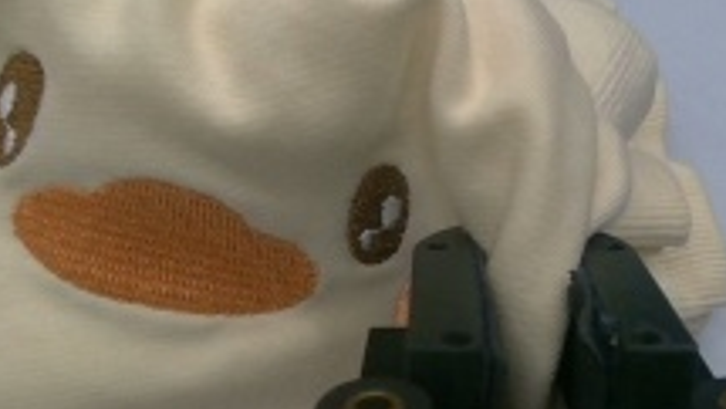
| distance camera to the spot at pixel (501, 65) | 3.9 inches |
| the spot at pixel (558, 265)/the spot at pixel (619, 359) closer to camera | the spot at pixel (619, 359) |
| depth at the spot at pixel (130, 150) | 4.0 inches |
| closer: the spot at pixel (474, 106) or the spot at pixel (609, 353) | the spot at pixel (609, 353) |
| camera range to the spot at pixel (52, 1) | 3.9 inches |
